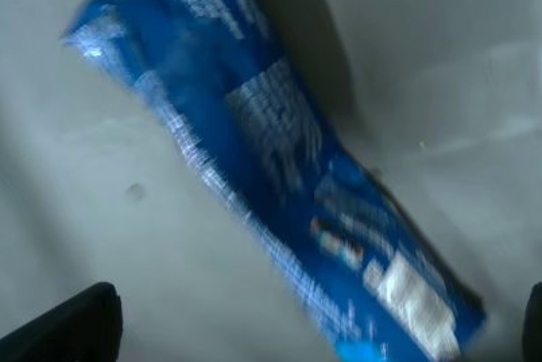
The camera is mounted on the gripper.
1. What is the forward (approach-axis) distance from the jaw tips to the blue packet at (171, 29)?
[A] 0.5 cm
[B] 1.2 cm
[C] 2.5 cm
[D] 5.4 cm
[D]
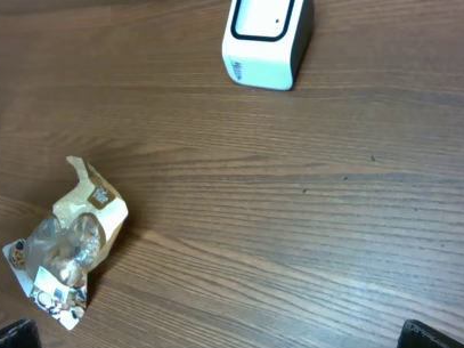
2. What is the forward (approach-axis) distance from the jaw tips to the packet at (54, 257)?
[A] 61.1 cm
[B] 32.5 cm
[B]
